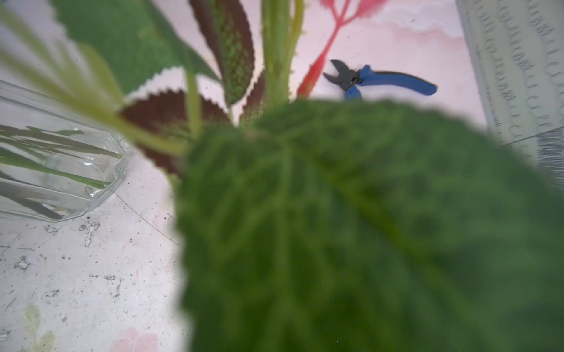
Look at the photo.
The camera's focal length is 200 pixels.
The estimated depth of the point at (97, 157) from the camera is 20.5 centimeters.
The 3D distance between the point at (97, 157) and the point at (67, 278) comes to 12.3 centimeters.
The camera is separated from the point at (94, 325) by 20.1 centimeters.
